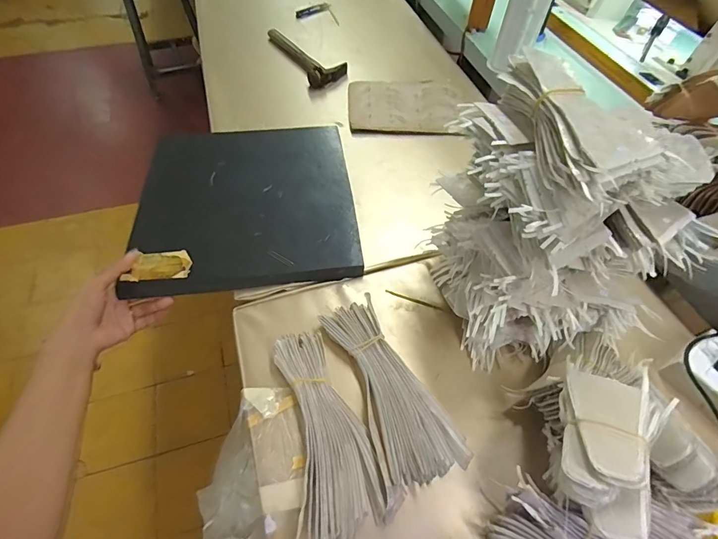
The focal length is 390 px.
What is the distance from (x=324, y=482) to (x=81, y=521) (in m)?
0.956

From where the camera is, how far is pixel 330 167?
0.609 metres

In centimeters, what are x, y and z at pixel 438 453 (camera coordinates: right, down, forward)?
(7.8, 18.0, 37.9)

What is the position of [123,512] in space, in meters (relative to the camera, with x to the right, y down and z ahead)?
(-0.581, 0.600, 0.958)

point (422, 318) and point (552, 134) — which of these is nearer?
point (552, 134)

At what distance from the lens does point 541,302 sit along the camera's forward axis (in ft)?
1.234

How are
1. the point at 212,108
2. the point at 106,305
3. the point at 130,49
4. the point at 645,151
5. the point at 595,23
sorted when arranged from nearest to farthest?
1. the point at 645,151
2. the point at 106,305
3. the point at 212,108
4. the point at 595,23
5. the point at 130,49

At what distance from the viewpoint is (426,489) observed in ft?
1.232

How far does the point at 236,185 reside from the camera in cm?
57.9

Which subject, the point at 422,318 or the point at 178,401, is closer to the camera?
the point at 422,318

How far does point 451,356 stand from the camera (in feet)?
1.485

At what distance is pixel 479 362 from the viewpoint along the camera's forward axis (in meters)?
0.443

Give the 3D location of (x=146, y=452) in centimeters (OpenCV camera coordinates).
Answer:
(-57.8, 49.8, 105.4)

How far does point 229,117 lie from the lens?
0.720m

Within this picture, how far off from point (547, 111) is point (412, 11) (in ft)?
2.804

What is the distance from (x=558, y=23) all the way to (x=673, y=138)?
67.0cm

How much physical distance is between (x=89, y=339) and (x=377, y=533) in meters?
0.369

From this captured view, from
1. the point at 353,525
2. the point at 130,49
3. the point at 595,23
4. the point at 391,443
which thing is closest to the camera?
the point at 353,525

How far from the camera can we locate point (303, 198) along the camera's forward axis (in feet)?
1.878

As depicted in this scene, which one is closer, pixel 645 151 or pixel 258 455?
pixel 645 151

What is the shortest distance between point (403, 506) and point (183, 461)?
892 millimetres

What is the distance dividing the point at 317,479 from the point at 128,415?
952 mm

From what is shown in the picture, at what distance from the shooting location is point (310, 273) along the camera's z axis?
0.503 metres
